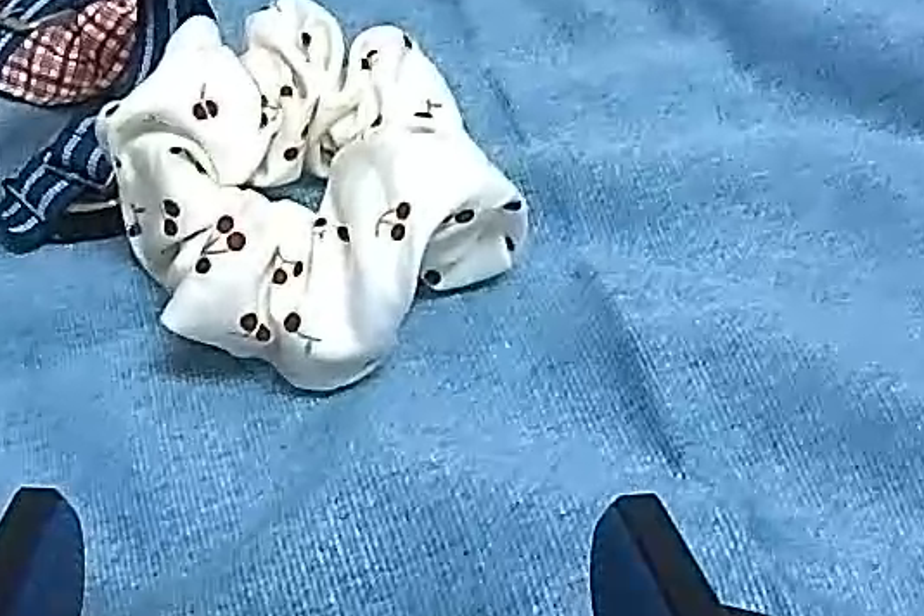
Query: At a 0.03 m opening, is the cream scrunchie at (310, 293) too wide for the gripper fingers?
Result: Yes.
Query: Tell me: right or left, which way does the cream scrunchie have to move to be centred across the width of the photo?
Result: Right.
